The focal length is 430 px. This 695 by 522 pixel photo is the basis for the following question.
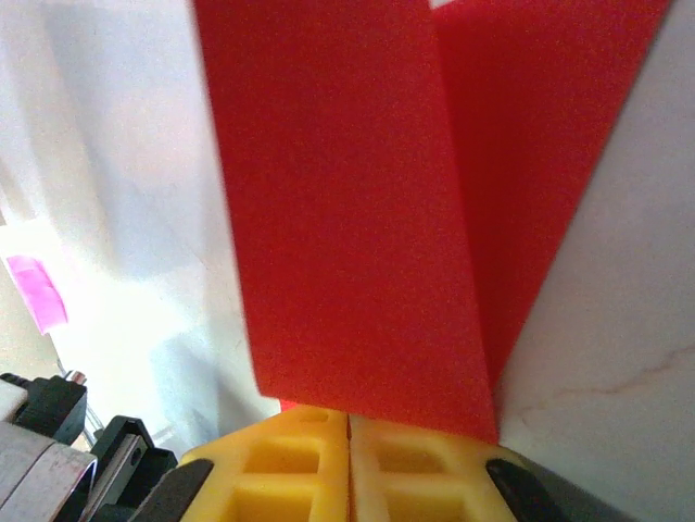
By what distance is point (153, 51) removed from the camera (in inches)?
4.34

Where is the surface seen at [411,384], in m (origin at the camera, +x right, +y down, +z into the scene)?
(0.010, 0.019, 0.067)

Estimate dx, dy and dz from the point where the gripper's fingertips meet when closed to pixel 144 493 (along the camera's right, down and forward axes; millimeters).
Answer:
(-80, 57, 72)

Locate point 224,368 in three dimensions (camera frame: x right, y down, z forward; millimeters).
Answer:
(-41, 37, 146)

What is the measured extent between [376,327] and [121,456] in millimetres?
142

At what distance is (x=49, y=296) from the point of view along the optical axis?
0.399 metres

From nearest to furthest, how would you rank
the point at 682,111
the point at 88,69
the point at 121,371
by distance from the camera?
the point at 682,111 < the point at 88,69 < the point at 121,371

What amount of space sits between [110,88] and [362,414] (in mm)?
134

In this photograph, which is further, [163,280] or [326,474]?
[163,280]

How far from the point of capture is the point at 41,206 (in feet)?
1.021

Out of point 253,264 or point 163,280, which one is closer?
point 253,264

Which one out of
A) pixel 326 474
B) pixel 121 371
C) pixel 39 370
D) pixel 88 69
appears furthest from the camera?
pixel 39 370

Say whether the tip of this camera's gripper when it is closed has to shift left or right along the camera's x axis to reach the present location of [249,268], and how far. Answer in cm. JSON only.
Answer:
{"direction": "left", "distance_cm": 1.8}

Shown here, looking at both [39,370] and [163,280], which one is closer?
[163,280]

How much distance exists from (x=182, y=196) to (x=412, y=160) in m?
0.089

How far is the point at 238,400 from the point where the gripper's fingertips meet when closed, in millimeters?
66

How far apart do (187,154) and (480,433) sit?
0.097 meters

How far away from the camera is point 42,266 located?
0.414m

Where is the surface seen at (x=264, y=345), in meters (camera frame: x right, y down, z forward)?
(-0.014, 0.015, 0.076)

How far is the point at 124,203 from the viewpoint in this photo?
168mm

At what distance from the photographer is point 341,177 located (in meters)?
0.061

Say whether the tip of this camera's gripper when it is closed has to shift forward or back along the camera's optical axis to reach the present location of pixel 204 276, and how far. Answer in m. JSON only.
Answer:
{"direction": "forward", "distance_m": 0.038}

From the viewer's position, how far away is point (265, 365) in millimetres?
77

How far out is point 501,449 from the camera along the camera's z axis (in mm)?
67

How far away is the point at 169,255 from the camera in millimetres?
149

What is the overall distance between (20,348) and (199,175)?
0.676 meters

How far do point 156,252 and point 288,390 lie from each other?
10.5 centimetres
